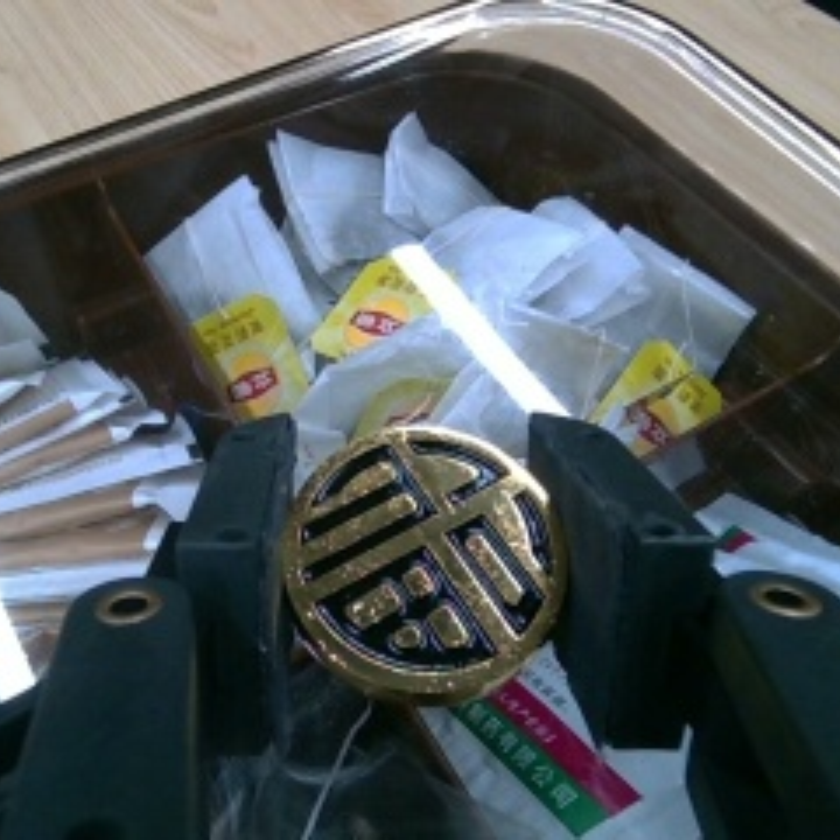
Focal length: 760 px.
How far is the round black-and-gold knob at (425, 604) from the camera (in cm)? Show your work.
Physical size ≈ 3.3 cm
Edges: (425, 428), (425, 701)
Size in the image = 701 - 428 = 273 px
Distance from the camera = focal length · physical size / size in the image = 760 · 3.3 / 273 = 9.2 cm
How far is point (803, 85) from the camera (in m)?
0.318
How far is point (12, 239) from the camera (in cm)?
17.9
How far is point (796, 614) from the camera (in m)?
0.066
